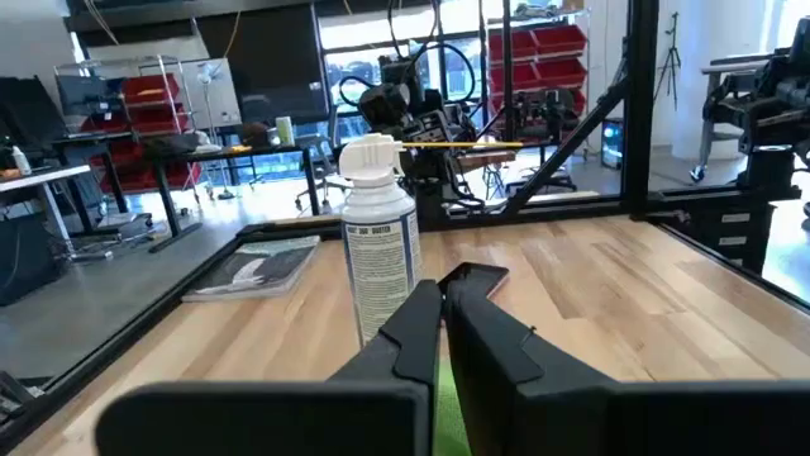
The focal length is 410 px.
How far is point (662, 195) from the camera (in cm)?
72.5
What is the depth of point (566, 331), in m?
0.419
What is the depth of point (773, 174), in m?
0.695
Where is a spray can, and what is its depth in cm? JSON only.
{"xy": [381, 229], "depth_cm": 32.5}
